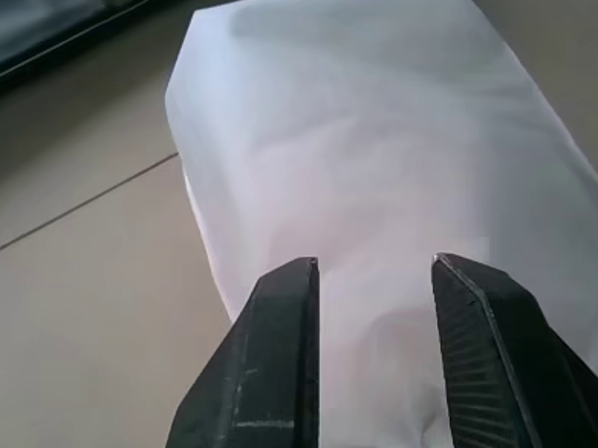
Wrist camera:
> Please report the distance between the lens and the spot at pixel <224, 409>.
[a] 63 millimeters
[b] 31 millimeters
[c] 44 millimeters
a
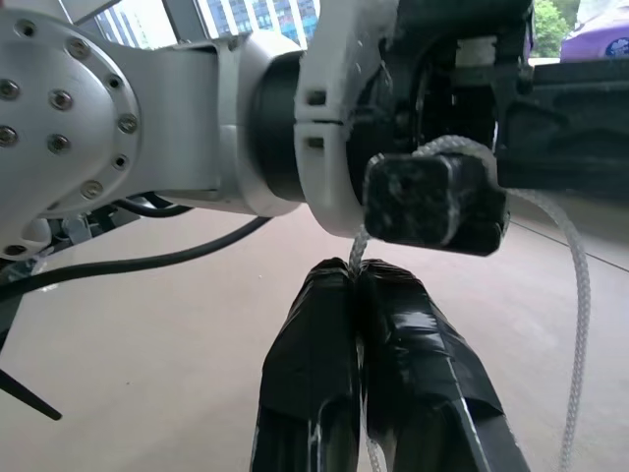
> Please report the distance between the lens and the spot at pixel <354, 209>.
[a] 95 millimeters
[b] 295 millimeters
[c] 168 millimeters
a
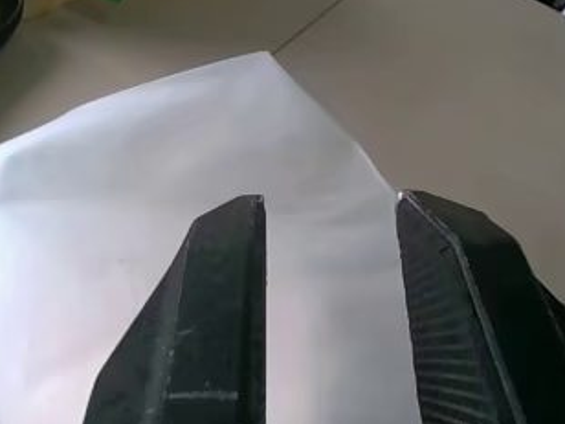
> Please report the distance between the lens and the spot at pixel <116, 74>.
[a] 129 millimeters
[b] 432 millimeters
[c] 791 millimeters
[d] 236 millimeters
b
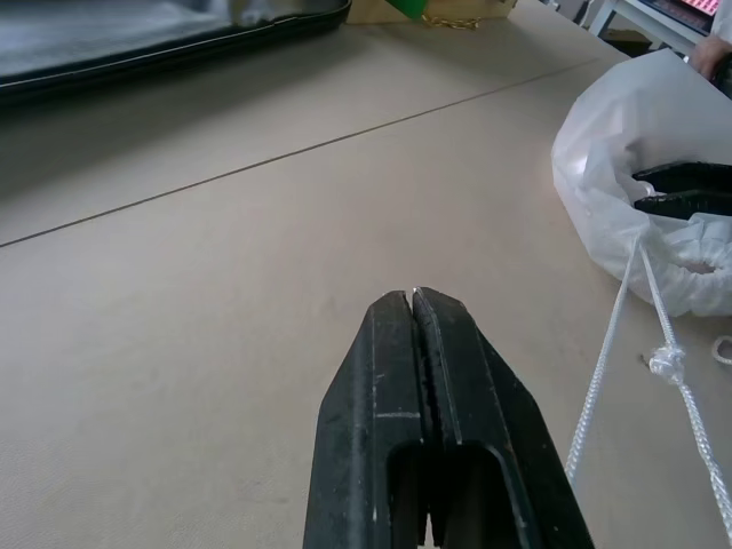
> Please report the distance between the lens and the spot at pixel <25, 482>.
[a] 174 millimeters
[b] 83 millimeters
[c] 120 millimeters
c
